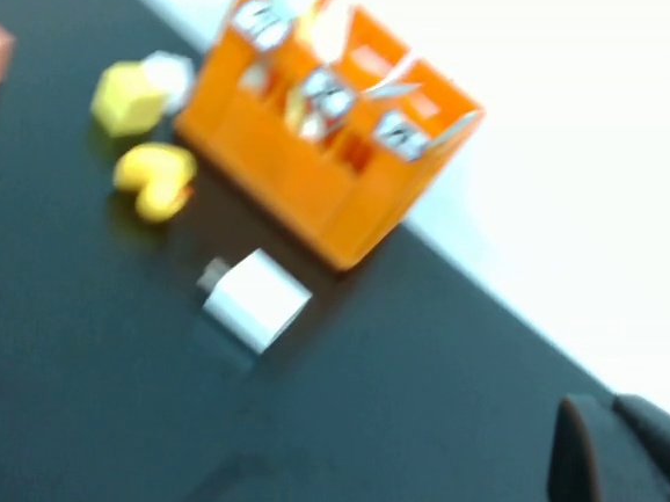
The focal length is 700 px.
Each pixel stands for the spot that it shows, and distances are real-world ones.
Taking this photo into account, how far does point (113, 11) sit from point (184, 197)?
232 mm

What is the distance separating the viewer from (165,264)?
1.592 feet

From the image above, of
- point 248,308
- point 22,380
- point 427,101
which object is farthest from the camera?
point 427,101

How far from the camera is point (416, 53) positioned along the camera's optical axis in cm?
62.2

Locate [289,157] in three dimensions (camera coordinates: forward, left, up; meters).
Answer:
(0.568, 0.037, 0.076)

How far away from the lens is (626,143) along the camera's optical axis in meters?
0.599

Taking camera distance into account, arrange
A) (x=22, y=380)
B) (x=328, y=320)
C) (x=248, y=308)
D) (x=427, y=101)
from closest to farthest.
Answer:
(x=22, y=380)
(x=248, y=308)
(x=328, y=320)
(x=427, y=101)

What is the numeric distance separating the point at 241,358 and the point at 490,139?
32.1 centimetres

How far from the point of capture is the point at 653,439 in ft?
0.324

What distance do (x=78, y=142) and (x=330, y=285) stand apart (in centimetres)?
22.0

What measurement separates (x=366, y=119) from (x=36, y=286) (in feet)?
0.839

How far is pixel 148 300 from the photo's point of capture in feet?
1.499

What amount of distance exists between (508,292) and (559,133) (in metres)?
0.165

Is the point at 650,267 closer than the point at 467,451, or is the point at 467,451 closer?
the point at 467,451

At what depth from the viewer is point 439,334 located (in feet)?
1.942

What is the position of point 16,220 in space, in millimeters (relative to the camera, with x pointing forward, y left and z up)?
(445, 201, 19)

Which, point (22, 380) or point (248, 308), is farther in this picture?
point (248, 308)

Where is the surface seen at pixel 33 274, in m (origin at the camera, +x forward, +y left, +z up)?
(0.425, 0.182, -0.014)

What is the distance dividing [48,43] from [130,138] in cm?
10.9

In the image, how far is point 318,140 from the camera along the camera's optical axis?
553 millimetres

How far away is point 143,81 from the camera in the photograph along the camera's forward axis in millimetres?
549

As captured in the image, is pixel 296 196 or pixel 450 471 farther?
pixel 296 196

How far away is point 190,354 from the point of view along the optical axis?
0.444 m
